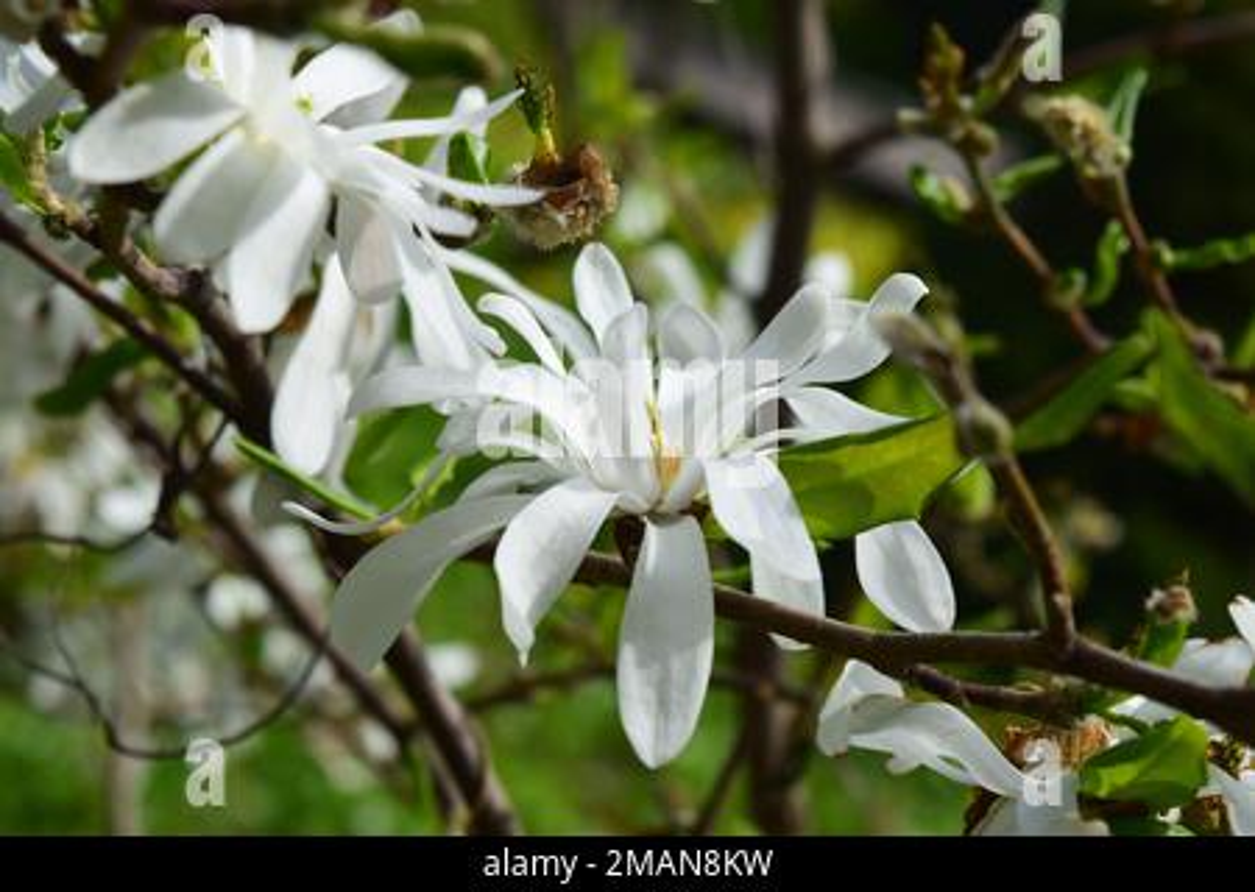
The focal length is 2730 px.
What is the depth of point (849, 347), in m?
0.434
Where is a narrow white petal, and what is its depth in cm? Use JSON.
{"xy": [665, 639], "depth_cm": 40.7}
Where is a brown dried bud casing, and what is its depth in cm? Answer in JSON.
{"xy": [564, 199], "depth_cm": 42.8}
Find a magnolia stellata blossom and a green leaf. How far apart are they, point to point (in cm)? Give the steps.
Magnolia stellata blossom: at (640, 469), depth ~ 42.4 cm
Green leaf: at (871, 475), depth ~ 41.0 cm
Gap across the image ~ 3.5 cm
Depth gap = 42.4 - 41.0 = 1.4 cm
Total distance = sqrt(gap across the image**2 + depth gap**2) = sqrt(3.5**2 + 1.4**2) = 3.8 cm
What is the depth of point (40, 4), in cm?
38.1
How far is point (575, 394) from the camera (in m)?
0.434
